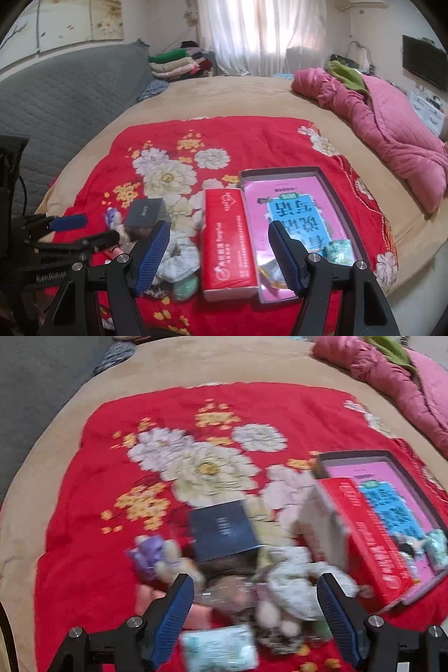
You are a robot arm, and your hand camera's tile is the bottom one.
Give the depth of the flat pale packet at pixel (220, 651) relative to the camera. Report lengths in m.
Roughly 0.192m.
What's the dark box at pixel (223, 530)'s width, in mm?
Around 70mm across.
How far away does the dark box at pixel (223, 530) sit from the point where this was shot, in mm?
Looks like 254mm.
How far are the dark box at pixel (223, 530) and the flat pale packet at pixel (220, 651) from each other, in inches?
I get 5.3in.
